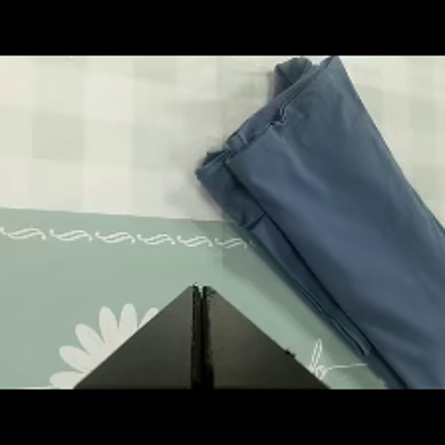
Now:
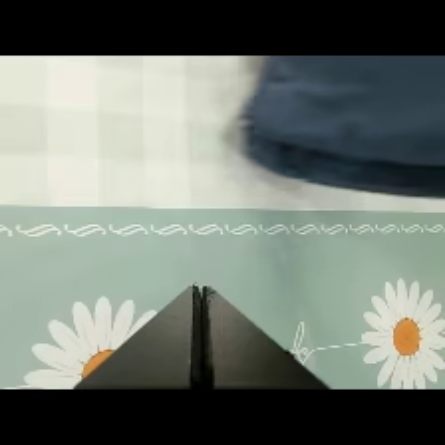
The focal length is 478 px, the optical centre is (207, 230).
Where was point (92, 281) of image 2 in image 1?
[119, 287]
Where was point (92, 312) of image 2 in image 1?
[118, 318]
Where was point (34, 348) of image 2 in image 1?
[61, 350]
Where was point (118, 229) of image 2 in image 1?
[146, 238]
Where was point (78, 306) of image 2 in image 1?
[104, 312]
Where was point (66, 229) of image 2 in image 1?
[96, 235]
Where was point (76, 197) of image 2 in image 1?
[108, 205]
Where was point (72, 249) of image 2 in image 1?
[102, 255]
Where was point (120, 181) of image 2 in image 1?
[150, 191]
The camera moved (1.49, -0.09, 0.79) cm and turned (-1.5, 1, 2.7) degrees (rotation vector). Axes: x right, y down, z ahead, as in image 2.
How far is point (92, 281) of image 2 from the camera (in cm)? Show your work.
Match in image 1: (119, 287)
Lens distortion: small
Without the rotation = (119, 287) rotated by (1.5, -1, -2.7) degrees = (113, 279)
Parallax in x = 113 - 92 = 21 px
Pixels from centre = 113 - 207 = -94 px
Depth = (focal length × move right - pixels from centre × move ahead) / parallax = (478 × 1.49 - (-94) × 0.79) / 21 = (712.22 - (-74.26)) / 21 = 786.48 / 21 = 37.5 cm
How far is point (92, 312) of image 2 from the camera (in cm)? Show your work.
Match in image 1: (118, 318)
Lens distortion: small
Without the rotation = (118, 318) rotated by (1.5, -1, -2.7) degrees = (114, 310)
Parallax in x = 114 - 92 = 22 px
Pixels from centre = 114 - 207 = -93 px
Depth = (focal length × move right - pixels from centre × move ahead) / parallax = (478 × 1.49 - (-93) × 0.79) / 22 = (712.22 - (-73.47)) / 22 = 785.69 / 22 = 35.7 cm
